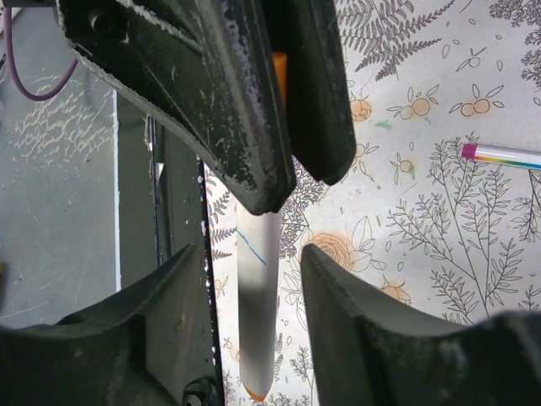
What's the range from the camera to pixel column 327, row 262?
12.0 cm.

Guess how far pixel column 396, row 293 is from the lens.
25.1 cm.

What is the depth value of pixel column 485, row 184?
23.5 cm.

